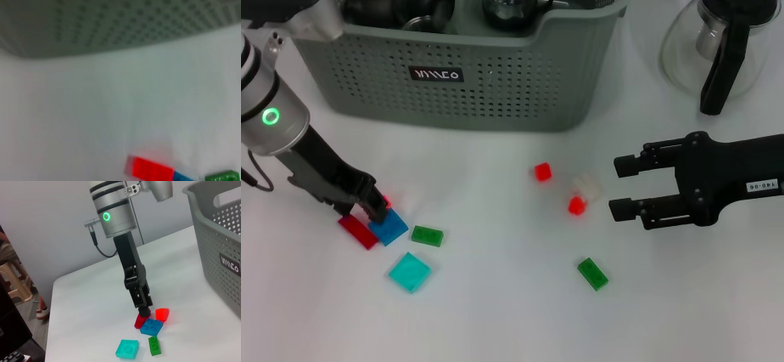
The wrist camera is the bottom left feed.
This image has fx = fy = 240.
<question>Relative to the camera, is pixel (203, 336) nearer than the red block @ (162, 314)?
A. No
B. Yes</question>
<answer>B. Yes</answer>
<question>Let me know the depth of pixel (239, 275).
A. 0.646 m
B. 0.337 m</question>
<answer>B. 0.337 m</answer>
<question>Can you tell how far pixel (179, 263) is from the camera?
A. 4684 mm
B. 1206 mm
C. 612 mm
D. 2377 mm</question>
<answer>C. 612 mm</answer>
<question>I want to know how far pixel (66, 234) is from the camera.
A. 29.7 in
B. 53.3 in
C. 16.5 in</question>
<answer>A. 29.7 in</answer>
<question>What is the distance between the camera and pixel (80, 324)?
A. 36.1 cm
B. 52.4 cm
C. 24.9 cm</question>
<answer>B. 52.4 cm</answer>
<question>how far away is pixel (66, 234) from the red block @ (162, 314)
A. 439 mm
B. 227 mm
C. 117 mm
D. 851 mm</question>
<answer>A. 439 mm</answer>
